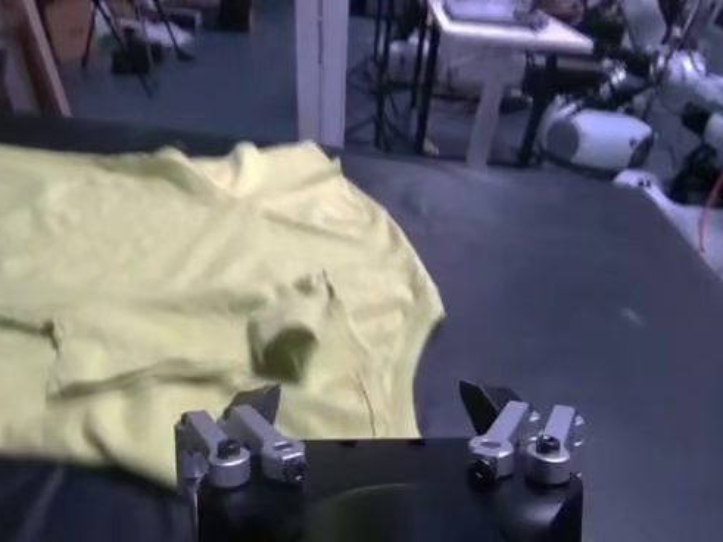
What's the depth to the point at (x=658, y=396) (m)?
The camera sees the point at (x=658, y=396) at a depth of 0.305 m.

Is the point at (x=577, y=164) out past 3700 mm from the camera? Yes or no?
No

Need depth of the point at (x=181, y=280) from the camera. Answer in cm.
Seen from the camera, the point at (x=181, y=280) lies at a depth of 35.3 cm.

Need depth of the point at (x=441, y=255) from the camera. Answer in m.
The point at (x=441, y=255) appears at a camera distance of 0.408 m.

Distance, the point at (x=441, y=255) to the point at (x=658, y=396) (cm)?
Measured in 3D, the distance from the point at (x=441, y=255) to the point at (x=658, y=396) is 18.3 cm.

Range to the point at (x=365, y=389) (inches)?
In camera coordinates, the point at (x=365, y=389) has a depth of 11.2 in.

